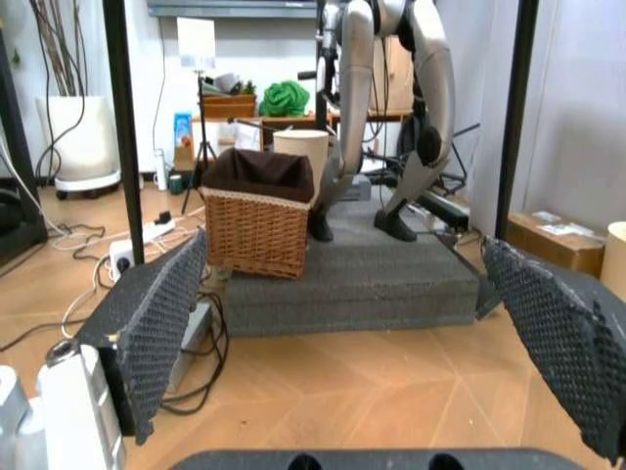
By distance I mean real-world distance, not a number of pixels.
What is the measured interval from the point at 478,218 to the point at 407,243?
0.628 meters

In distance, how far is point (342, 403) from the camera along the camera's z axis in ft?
2.413

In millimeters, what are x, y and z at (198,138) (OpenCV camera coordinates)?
(-779, -500, 2203)

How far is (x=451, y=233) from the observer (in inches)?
51.95

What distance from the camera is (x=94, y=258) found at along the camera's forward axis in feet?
4.508

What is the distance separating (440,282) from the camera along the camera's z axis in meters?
0.934

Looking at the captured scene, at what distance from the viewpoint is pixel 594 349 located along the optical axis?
8.0 centimetres

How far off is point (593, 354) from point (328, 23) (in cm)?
111.1

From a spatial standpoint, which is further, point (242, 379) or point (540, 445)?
point (242, 379)

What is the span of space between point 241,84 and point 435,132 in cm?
160.6

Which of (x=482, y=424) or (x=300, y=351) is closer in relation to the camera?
(x=482, y=424)

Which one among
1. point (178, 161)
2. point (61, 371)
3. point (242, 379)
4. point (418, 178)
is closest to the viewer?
point (61, 371)

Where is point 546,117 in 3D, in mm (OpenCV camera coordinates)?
(856, -317, 1145)

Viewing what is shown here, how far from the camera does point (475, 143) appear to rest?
1.841 meters

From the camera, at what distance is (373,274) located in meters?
0.973

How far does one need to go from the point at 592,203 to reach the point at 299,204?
93.9 centimetres

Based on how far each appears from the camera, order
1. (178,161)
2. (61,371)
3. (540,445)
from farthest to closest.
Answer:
(178,161)
(540,445)
(61,371)

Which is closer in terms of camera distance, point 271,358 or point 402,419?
point 402,419

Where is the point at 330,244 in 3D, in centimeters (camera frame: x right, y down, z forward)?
(7.2, 2.6, 116.0)

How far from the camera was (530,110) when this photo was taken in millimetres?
1206

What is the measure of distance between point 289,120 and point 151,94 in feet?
3.534

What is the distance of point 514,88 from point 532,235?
347 mm

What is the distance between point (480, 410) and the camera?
0.714 m
